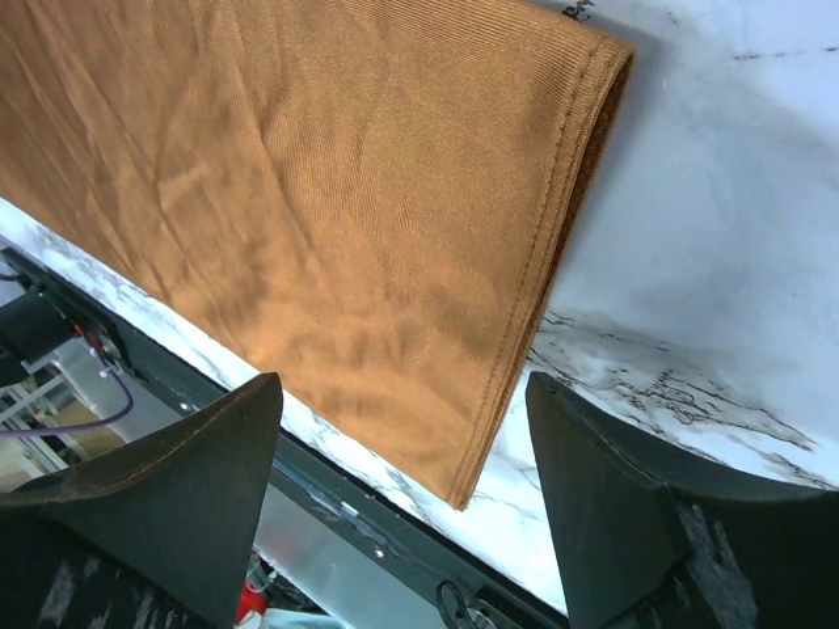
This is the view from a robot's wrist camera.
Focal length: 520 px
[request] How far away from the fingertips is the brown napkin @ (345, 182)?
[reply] 0.071m
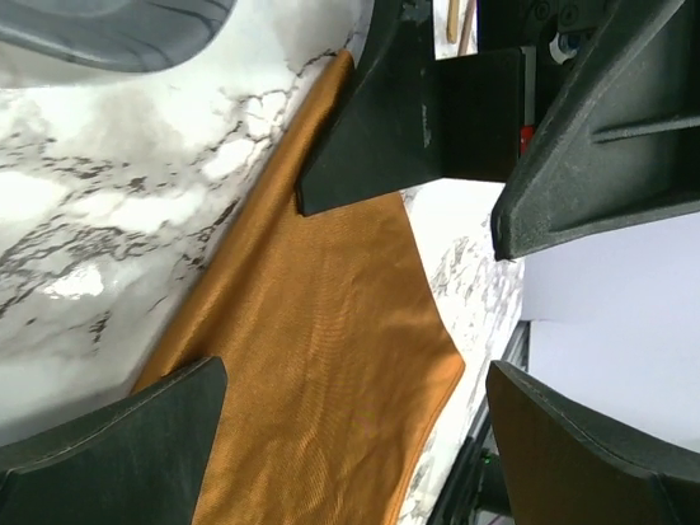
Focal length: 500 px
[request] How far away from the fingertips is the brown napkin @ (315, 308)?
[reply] 0.058m
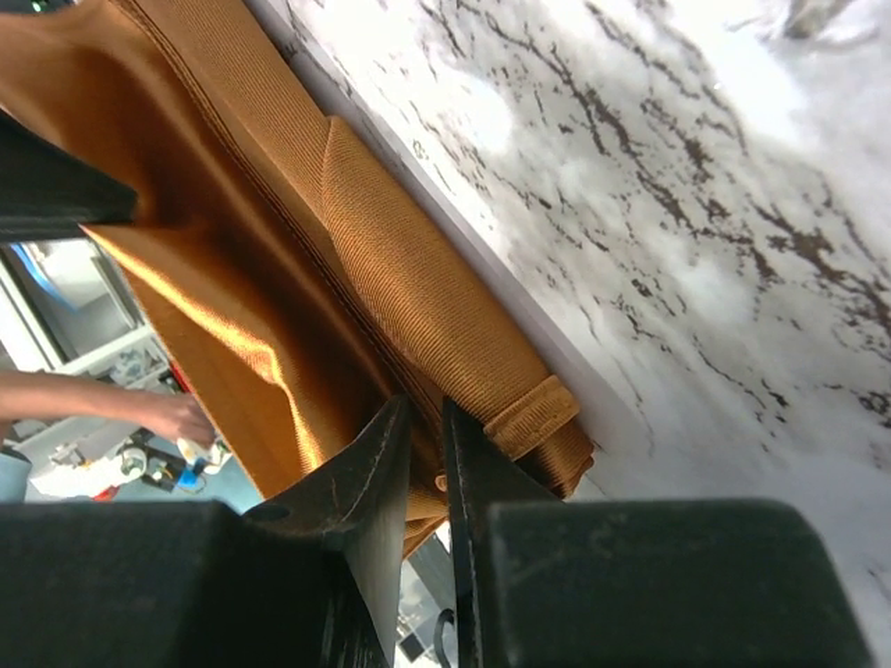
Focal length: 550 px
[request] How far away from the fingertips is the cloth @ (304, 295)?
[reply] 0.045m
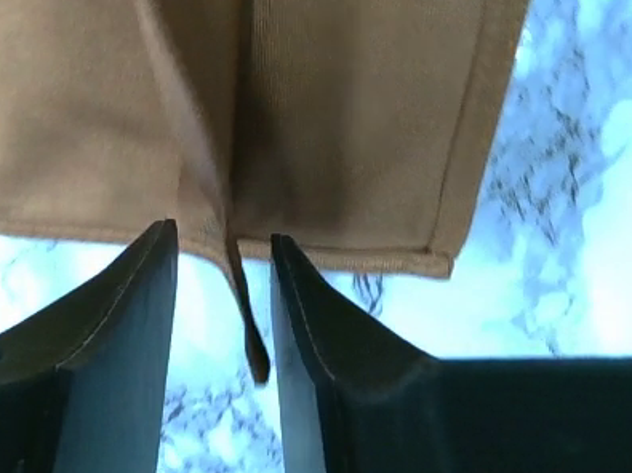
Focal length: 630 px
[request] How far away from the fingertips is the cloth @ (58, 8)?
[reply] 0.065m
